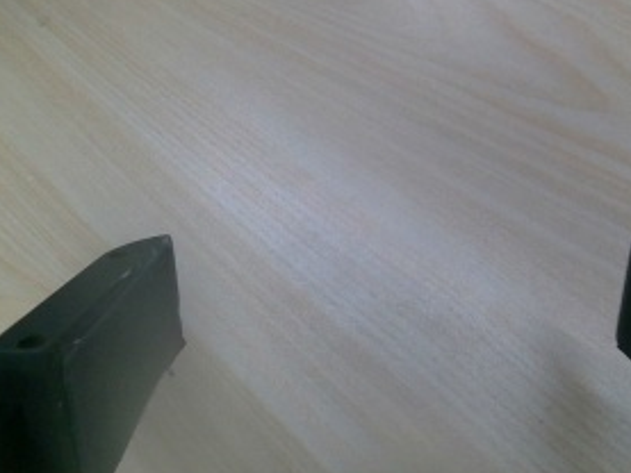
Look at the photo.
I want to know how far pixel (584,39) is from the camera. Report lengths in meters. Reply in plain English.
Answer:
0.163 m or so.
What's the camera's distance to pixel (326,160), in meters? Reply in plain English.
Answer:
It's roughly 0.162 m from the lens.
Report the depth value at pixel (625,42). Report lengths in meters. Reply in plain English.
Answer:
Roughly 0.159 m from the viewpoint.
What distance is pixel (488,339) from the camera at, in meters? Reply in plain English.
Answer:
It's roughly 0.129 m from the lens.
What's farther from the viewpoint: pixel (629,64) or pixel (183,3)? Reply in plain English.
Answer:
I think pixel (183,3).
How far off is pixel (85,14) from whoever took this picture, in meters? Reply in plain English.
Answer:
Its depth is about 0.216 m.
